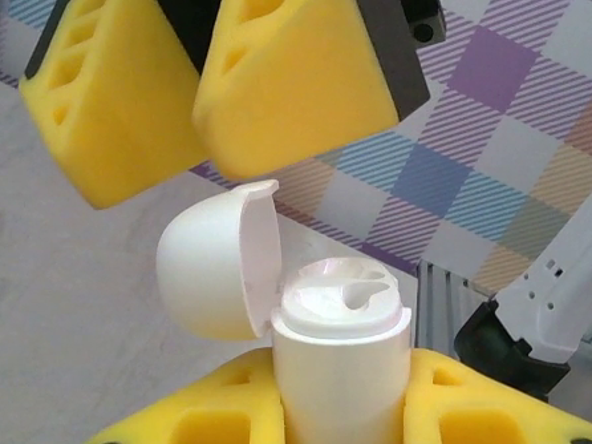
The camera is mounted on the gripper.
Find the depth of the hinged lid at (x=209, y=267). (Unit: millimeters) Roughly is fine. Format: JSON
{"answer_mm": 72}
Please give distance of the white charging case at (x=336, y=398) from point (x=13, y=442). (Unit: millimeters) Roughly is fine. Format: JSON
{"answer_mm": 382}
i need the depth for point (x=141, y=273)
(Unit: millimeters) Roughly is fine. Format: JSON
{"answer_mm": 552}
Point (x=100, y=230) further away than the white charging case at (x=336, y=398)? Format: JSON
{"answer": true}
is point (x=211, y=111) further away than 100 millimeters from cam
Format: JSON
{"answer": false}
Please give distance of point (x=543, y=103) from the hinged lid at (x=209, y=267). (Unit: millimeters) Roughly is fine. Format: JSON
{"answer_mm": 694}
